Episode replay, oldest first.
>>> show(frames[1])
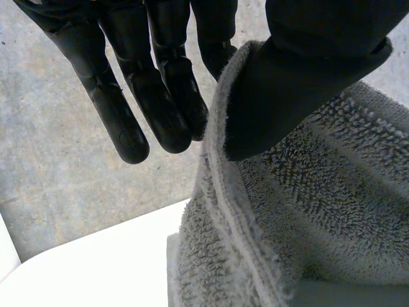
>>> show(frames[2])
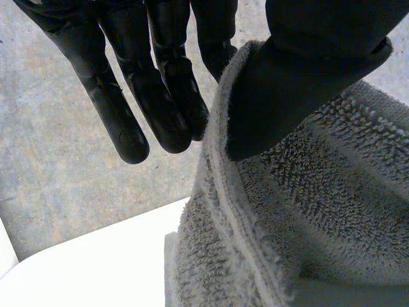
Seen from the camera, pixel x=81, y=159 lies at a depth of 23.3 in.
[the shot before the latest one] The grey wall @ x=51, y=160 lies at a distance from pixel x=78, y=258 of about 9.2 in.
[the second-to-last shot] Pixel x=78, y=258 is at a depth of 19.7 in.
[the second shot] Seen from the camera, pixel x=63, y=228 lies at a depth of 23.3 in.
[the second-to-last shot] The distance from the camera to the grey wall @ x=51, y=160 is 22.7 in.
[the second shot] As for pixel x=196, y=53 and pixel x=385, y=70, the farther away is pixel x=385, y=70.
